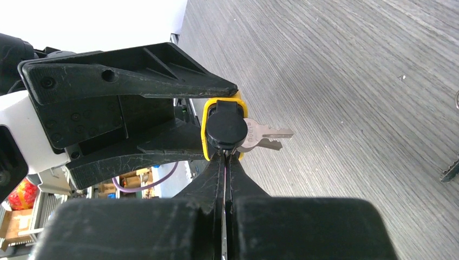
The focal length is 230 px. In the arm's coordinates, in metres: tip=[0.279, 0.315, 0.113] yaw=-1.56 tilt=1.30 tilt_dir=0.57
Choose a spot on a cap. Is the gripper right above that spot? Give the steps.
Cap: pixel (224, 127)
Spot straight below the gripper: (333, 155)
Error right in the image ~ 0.024 m (as if seen from straight overhead; perspective puts the point's pixel left of the landing spot)
Error up in the image ~ 0.017 m
Image right, in the arm's axes = (cos(yaw), sin(yaw)) = (cos(-1.56), sin(-1.56)) = (0.011, -1.000)
Image up, in the arm's axes = (-sin(yaw), cos(yaw)) = (1.000, 0.011)
Move = error right * image right + error up * image up = 0.024 * (0.011, -1.000) + 0.017 * (1.000, 0.011) = (0.017, -0.024) m
Goal = tip + move = (0.279, 0.315) + (0.017, -0.024) = (0.296, 0.291) m
Length of the move = sqrt(0.017**2 + (-0.024)**2) = 0.029 m
Lined up (within 0.02 m)? 0.029 >= 0.02, so no
